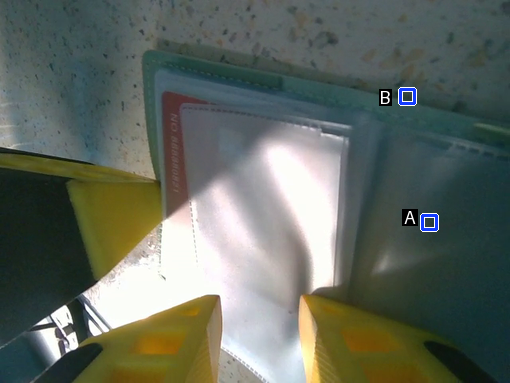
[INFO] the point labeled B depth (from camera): 6.5 cm
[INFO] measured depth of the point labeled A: 6.7 cm
